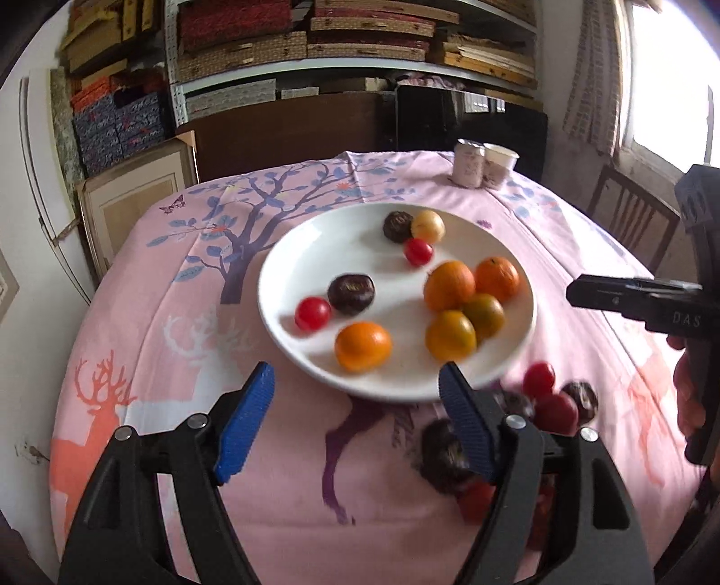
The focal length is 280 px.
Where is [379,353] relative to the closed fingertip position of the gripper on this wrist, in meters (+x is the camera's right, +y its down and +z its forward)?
(0.016, 0.005, 0.058)

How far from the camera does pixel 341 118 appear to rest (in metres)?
1.00

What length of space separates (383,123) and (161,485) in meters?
1.32

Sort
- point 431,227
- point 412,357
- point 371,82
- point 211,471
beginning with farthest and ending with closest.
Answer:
point 371,82
point 431,227
point 412,357
point 211,471

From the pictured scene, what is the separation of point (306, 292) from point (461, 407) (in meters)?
0.20

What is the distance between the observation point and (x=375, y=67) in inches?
36.47

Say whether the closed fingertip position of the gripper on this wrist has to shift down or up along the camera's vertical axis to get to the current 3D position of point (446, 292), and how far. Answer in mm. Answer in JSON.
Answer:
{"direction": "up", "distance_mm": 38}

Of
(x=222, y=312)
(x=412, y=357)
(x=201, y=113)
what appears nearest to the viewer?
(x=412, y=357)

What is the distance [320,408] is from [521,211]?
0.46 meters

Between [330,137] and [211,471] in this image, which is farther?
[330,137]

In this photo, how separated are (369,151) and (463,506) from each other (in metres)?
1.26

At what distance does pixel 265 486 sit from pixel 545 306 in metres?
0.31

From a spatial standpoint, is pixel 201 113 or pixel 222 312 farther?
pixel 201 113

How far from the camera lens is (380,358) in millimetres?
191

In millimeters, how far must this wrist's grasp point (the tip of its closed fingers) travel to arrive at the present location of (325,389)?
78

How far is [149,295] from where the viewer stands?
26.3cm

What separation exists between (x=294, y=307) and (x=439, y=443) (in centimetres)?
16.3

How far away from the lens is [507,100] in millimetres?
1033

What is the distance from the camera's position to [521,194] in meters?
0.47

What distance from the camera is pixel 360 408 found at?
185mm

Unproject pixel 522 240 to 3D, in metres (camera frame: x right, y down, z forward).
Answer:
(0.245, -0.083, 0.349)

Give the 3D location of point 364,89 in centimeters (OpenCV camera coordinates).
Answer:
(3.8, -92.1, 98.5)

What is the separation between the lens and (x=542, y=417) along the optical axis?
144 millimetres

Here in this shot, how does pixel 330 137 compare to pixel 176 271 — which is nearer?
pixel 176 271

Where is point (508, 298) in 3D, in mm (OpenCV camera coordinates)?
(141, 2, 229)

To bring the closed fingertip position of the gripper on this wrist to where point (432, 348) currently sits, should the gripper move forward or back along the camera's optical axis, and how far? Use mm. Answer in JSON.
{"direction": "forward", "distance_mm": 62}

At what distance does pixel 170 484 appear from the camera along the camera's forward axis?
0.13 metres
